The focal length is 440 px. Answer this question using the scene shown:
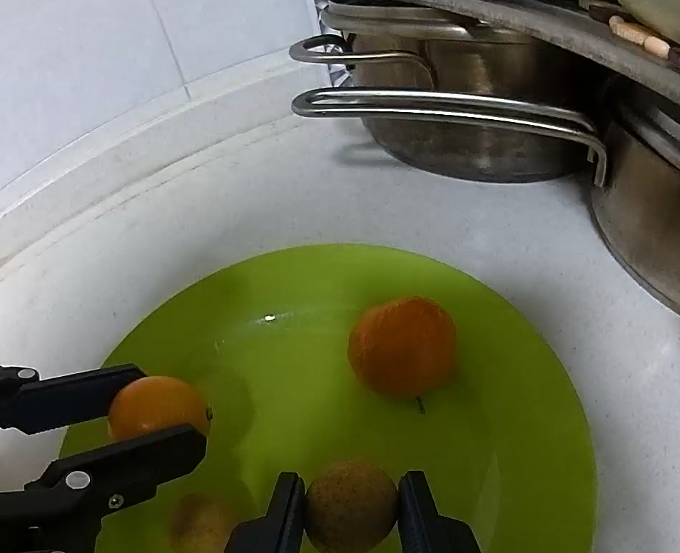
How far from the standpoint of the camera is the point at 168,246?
0.281 m

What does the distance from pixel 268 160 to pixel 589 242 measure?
234mm

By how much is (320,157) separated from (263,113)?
98mm

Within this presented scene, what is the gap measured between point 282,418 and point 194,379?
49 millimetres

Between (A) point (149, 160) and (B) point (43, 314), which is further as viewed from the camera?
(A) point (149, 160)

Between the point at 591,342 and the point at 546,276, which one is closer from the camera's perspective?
the point at 591,342

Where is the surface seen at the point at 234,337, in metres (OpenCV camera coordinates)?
(-0.050, 0.027, 0.201)

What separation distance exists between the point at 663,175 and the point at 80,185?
1.365 feet

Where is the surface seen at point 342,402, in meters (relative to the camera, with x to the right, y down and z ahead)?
(0.001, 0.050, 0.172)

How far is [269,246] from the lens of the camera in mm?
259

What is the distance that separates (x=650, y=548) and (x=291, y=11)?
0.434 meters

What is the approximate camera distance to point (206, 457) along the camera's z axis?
16.4 centimetres

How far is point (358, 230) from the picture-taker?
254 mm

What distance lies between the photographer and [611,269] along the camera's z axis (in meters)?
0.204

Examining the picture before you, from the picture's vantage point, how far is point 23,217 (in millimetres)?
329

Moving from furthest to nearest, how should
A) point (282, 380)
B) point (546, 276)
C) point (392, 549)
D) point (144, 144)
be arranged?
point (144, 144) → point (546, 276) → point (282, 380) → point (392, 549)

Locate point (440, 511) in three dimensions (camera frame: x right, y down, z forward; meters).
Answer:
(0.035, 0.080, 0.133)

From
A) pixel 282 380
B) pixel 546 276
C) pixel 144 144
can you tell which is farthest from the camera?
pixel 144 144

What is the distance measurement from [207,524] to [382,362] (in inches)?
3.24

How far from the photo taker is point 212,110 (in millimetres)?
358

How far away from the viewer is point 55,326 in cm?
25.3

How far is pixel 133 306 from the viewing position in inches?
9.70

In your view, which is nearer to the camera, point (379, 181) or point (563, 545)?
point (563, 545)
